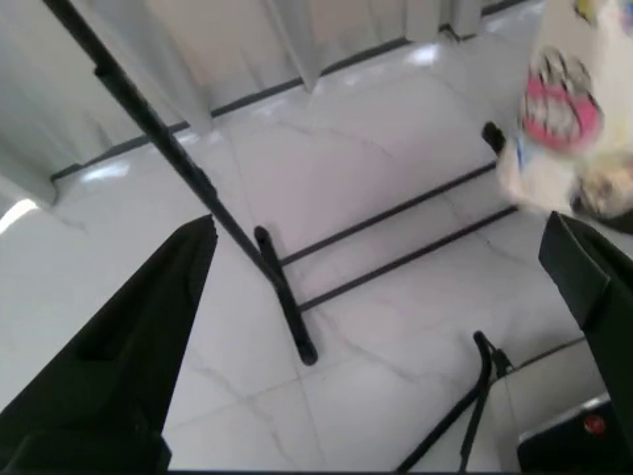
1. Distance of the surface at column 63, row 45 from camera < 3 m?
yes
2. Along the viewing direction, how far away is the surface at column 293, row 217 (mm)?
about 1230 mm
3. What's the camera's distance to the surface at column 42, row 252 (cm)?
about 135.7 cm
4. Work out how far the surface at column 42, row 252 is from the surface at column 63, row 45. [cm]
about 61.3 cm
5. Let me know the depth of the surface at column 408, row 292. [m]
about 1.062 m
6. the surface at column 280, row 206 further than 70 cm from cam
yes
